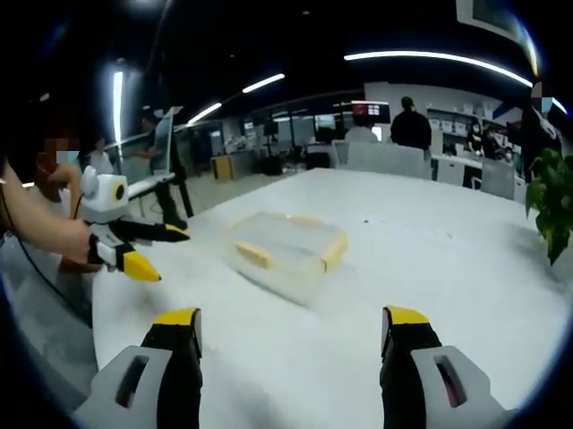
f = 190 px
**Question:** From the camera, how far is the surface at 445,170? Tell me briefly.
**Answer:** 192 centimeters, roughly.

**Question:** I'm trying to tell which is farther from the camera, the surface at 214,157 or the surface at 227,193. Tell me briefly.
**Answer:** the surface at 214,157

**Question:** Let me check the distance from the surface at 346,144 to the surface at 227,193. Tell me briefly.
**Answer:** 261 centimeters or so.

